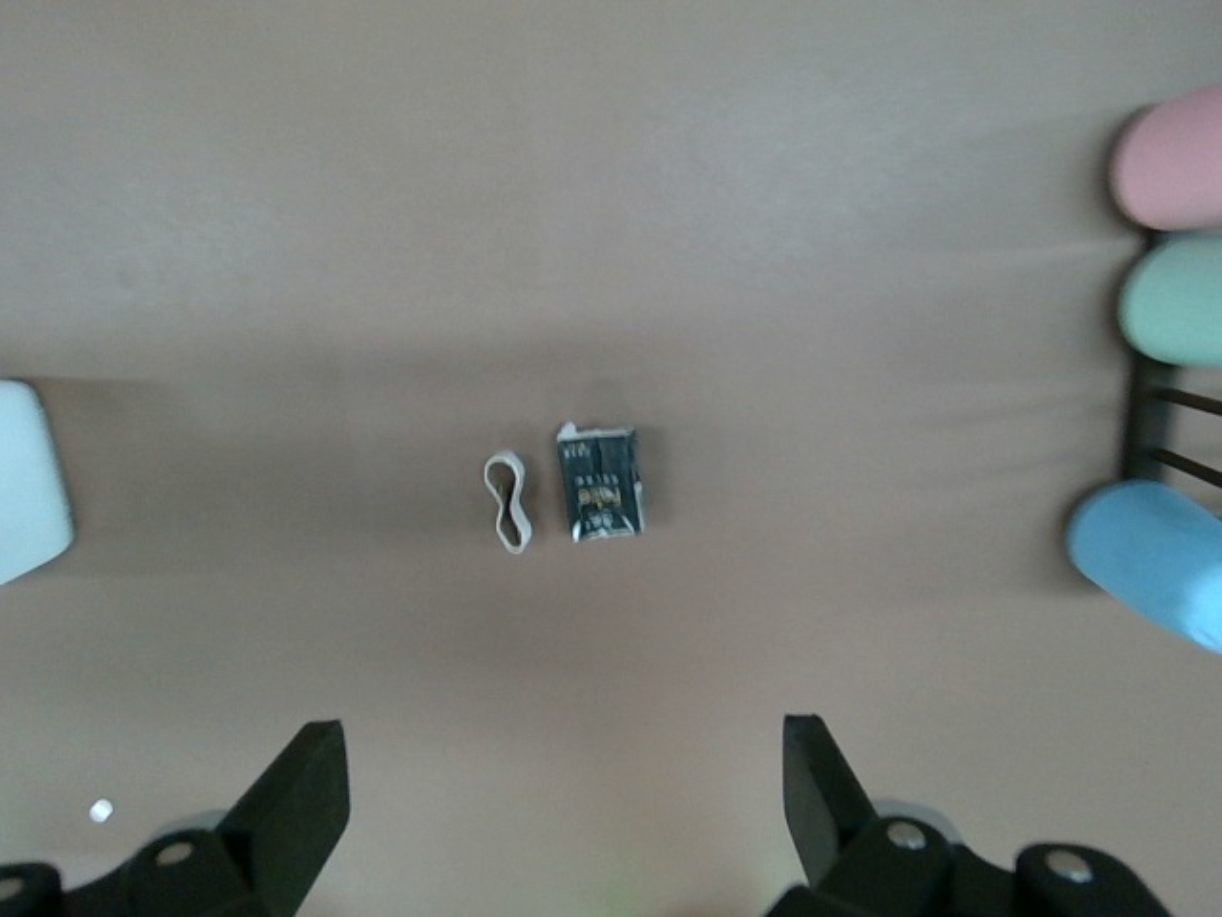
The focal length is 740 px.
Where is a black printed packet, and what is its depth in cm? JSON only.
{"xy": [600, 472], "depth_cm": 49.5}
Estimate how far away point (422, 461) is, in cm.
53.8
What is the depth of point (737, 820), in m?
0.599
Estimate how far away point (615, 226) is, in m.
0.482
